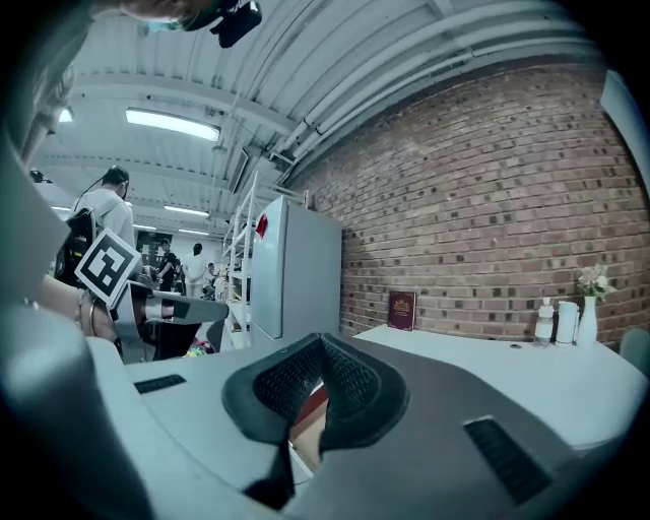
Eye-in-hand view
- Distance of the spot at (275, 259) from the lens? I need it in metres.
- The camera is 0.857 m from the spot at (275, 259).
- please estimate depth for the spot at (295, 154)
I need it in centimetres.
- Approximately 166.2 cm.
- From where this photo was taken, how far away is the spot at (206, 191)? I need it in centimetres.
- Somewhere near 307.1 cm.
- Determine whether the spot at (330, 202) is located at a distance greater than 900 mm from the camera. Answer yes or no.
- yes
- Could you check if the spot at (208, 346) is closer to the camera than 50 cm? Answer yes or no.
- no
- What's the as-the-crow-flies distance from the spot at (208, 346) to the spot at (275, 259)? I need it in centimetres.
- Roughly 90.3 cm in a straight line.
